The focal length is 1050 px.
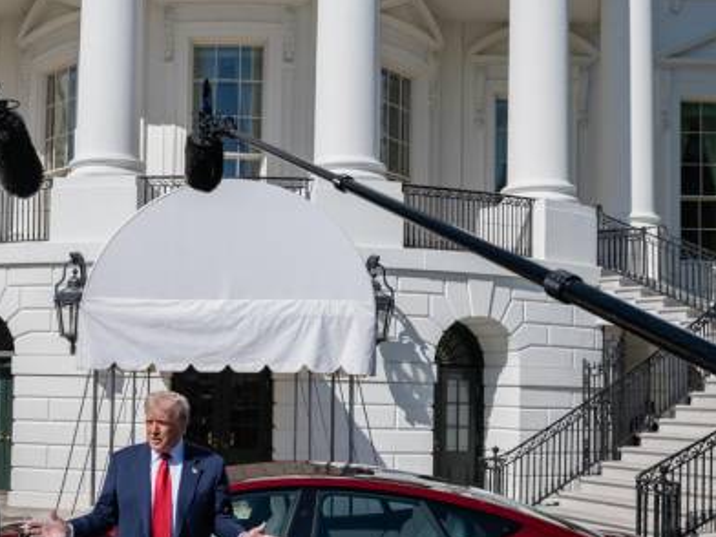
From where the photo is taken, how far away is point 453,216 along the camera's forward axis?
17815mm

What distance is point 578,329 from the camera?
17459mm

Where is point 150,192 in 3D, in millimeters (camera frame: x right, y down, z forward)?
(-3180, -1165, 16011)

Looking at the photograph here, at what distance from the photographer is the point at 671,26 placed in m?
23.0

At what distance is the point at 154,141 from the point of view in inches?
761

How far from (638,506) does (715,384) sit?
17.2ft

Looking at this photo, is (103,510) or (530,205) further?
(530,205)

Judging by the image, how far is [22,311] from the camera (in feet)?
51.2

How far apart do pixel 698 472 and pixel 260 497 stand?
29.8 ft

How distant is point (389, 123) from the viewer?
20832 millimetres

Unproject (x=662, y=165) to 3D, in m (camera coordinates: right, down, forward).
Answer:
(6.20, -2.09, 22.80)

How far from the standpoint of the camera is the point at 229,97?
769 inches

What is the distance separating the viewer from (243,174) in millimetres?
18356

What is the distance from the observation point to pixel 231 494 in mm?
5459

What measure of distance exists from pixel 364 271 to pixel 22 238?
254 inches

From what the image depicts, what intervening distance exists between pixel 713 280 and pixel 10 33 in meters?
14.9

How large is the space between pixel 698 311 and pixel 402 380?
19.3ft

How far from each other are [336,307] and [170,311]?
194cm

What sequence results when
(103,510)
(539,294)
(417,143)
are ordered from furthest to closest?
(417,143), (539,294), (103,510)

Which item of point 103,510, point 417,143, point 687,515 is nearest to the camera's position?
point 103,510

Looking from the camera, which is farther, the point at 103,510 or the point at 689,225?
the point at 689,225

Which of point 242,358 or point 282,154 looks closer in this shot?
point 282,154

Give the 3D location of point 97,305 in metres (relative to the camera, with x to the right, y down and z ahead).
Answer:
(-3.01, 0.43, 11.94)
